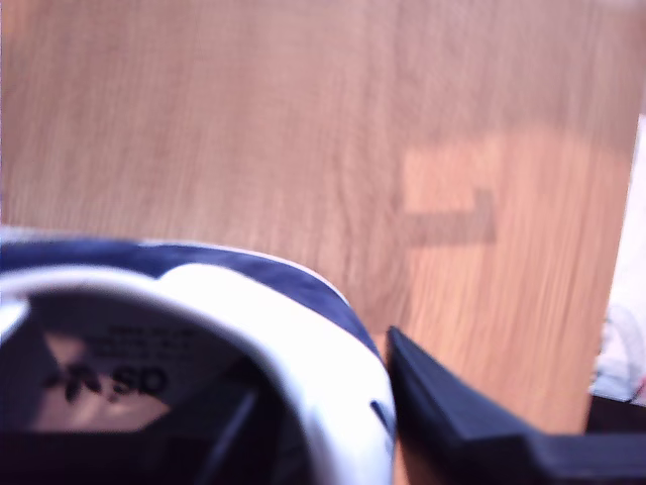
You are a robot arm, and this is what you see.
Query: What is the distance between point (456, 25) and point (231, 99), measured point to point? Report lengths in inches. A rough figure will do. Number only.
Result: 4
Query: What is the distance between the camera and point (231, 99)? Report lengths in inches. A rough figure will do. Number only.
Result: 7
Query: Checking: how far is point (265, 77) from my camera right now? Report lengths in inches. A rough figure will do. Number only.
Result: 7
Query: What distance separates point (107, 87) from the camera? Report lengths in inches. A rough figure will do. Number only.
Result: 7
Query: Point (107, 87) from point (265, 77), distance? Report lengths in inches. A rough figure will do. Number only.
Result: 2
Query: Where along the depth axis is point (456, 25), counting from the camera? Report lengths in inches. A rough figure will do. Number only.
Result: 7
